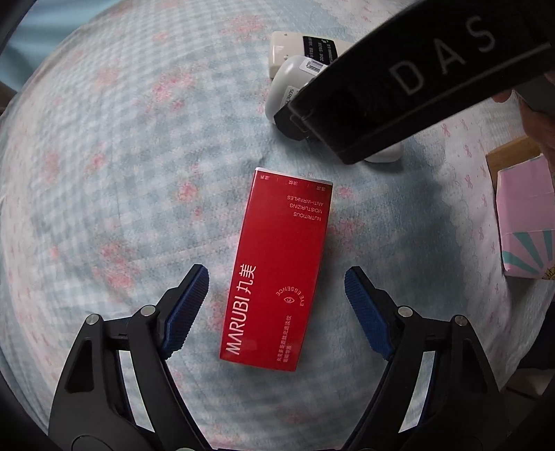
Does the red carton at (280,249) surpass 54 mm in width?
No.
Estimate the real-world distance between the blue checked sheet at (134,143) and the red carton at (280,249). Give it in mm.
142 mm.
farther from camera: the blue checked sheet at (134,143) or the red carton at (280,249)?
The blue checked sheet.
